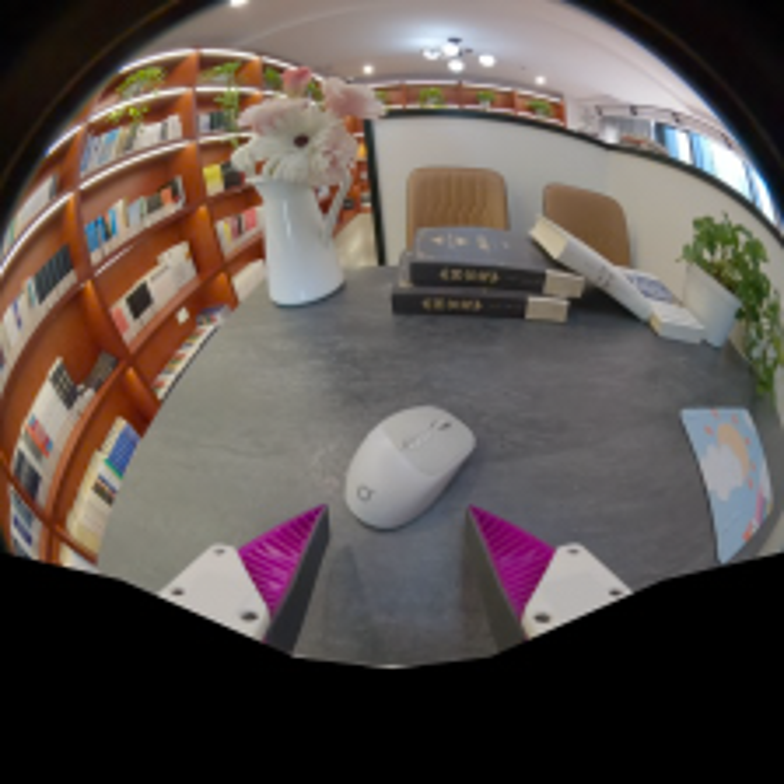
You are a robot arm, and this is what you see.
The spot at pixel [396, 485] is 1.2 in above the table.
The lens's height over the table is 8.2 in.
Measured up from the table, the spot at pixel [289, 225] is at 4.9 in.
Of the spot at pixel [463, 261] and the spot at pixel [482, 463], the spot at pixel [482, 463] is lower.
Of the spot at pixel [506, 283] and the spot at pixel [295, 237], the spot at pixel [295, 237] is higher.
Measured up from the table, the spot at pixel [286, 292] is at 1.0 in.
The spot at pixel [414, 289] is 1.3 in above the table.
